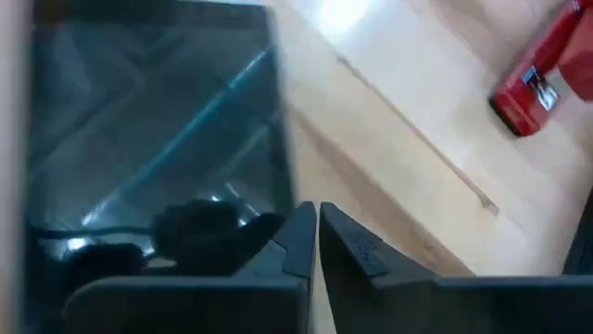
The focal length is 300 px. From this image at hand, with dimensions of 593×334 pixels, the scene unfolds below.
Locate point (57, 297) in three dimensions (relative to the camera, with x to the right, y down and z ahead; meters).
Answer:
(-0.096, 0.052, 0.120)

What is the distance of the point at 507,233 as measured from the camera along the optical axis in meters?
0.17

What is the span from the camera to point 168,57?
151 mm

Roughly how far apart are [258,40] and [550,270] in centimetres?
20.8

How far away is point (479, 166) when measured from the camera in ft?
0.58

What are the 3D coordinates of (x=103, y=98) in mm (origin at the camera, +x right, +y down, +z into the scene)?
(-91, -32, 141)

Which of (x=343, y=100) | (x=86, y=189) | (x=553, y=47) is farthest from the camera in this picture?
(x=553, y=47)

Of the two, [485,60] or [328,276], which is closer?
[328,276]

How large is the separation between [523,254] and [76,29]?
25.8cm

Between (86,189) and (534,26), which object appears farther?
(534,26)

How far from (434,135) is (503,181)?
0.171 feet

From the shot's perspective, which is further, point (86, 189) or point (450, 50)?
point (450, 50)

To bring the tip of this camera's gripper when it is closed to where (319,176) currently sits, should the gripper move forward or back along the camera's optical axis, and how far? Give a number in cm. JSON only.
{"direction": "forward", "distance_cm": 3.9}

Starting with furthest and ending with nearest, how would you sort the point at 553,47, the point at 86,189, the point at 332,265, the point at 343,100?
the point at 553,47 > the point at 343,100 > the point at 86,189 > the point at 332,265

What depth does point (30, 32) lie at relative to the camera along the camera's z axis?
13.1 cm

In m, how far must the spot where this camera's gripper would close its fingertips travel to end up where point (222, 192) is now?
0.06

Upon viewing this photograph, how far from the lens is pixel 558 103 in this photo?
0.21m

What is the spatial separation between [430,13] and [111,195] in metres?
0.22

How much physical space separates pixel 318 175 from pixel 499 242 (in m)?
0.11

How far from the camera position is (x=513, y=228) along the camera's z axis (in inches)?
6.72

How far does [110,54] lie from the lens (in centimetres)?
14.4

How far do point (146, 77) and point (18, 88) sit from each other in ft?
0.16

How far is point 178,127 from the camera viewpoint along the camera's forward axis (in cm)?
14.6

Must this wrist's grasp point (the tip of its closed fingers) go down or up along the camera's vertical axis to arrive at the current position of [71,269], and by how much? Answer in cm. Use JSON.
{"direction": "down", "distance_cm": 2.4}

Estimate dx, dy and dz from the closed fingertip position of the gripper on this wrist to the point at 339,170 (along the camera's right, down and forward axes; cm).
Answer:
(1.1, -1.7, 4.3)

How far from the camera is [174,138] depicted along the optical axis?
14.4 cm

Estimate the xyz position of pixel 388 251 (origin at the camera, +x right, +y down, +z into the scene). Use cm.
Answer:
(2.1, 1.9, 6.9)
